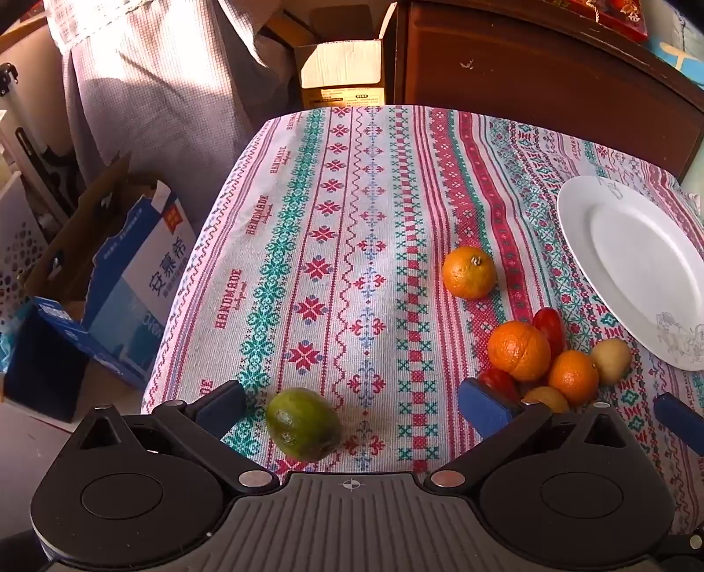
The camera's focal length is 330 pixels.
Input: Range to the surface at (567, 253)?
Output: 20.4 cm
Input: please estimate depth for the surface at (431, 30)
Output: 23.5 cm
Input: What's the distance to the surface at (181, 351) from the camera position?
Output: 16.1 cm
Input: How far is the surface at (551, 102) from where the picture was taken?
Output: 26.8 cm
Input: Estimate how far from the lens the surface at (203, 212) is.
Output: 48.3 cm
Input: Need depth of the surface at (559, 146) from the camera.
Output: 28.2 cm
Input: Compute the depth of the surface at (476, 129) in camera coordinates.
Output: 28.3 cm
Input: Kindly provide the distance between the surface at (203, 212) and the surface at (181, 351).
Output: 39.7 cm
